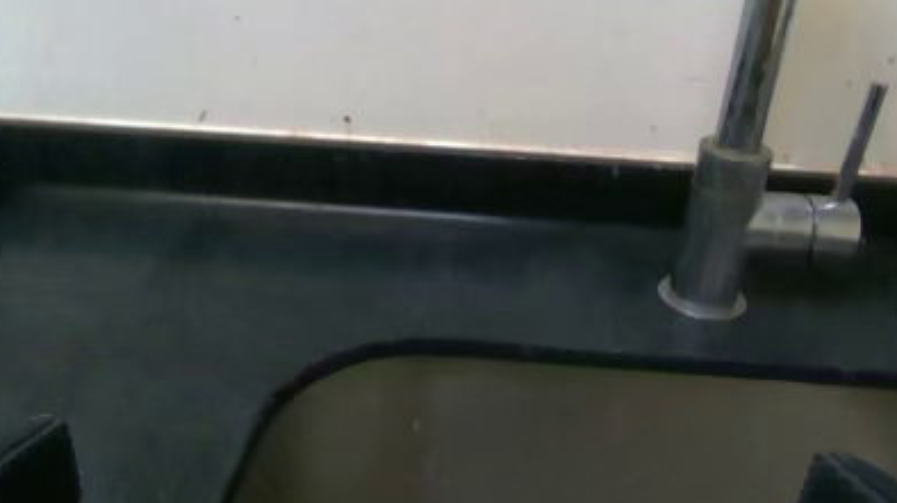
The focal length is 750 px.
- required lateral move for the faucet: Right
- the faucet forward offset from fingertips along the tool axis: 28.7cm
